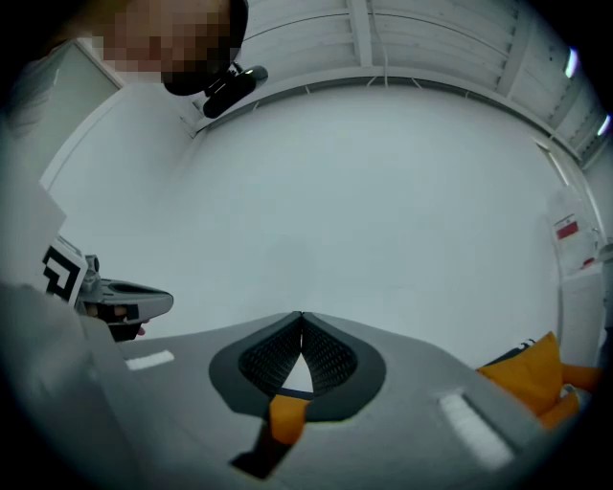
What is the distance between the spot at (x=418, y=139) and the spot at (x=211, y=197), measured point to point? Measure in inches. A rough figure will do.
49 inches

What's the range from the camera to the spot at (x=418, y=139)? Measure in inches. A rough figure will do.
22 inches

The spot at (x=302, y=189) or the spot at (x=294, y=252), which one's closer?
The spot at (x=294, y=252)

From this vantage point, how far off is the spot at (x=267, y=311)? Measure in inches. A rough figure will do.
19 inches

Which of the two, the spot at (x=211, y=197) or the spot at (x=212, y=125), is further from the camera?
The spot at (x=212, y=125)

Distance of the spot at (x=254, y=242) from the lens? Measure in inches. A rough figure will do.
23 inches

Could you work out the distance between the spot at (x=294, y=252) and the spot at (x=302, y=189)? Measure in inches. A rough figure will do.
12 inches

